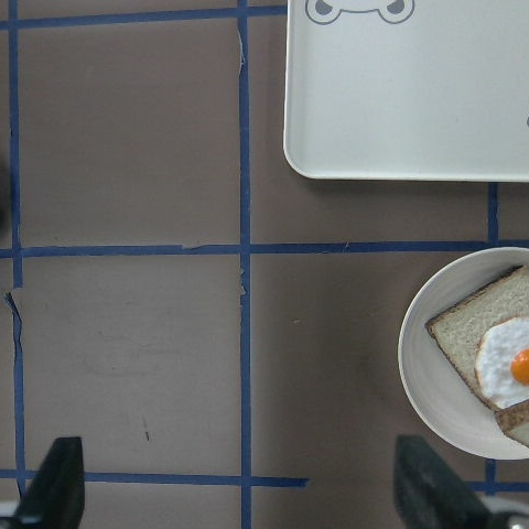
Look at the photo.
Query: What's the camera's distance to the plate at x=440, y=397? No need to be exact. Answer in a sentence.
Result: It's roughly 50 centimetres from the lens.
Query: What's the camera's distance to the bread at x=511, y=297? No need to be exact. Answer in a sentence.
Result: It's roughly 48 centimetres from the lens.
Query: How far laterally do the gripper fingers have to travel to be aligned with the bread at x=511, y=297? No need to be exact. Tell me briefly.
Result: About 28 centimetres to the right.
Query: Does the end effector have to travel left to line up with the plate at x=440, y=397? True or false?
Result: False.
